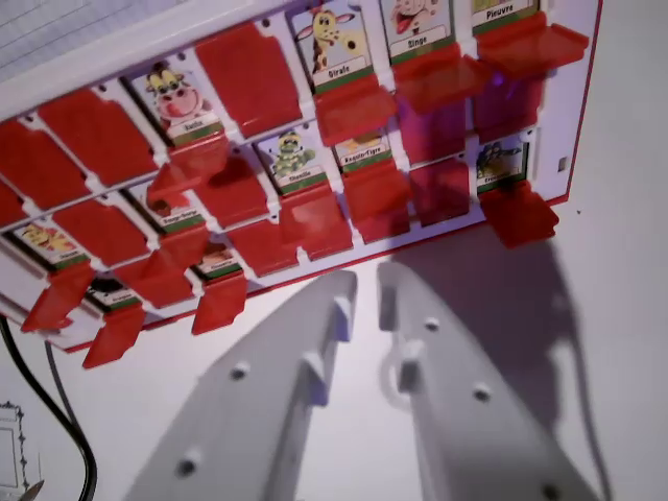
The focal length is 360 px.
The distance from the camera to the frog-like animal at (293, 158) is 16 cm.
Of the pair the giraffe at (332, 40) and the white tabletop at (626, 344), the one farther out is the white tabletop.
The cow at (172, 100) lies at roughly 14 cm from the camera.
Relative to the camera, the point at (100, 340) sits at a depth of 20 cm.
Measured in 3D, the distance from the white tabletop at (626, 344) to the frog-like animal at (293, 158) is 21 cm.
